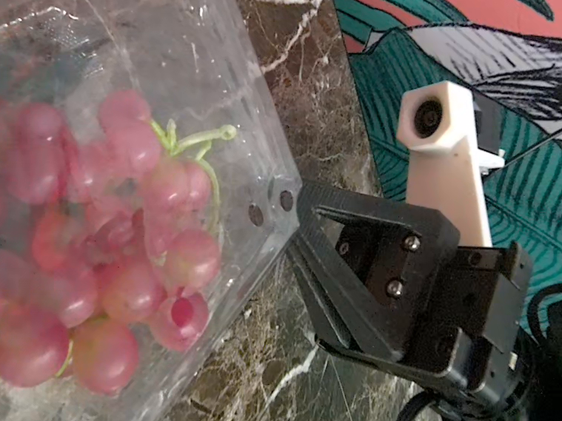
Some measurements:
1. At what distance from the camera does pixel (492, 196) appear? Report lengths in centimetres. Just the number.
47.1
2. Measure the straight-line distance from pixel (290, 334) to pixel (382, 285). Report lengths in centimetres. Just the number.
12.3
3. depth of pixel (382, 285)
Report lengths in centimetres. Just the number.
20.2
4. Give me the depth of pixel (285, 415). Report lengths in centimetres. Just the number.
30.5
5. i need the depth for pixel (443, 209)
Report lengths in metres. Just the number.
0.241
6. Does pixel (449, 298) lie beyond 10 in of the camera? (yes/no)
no
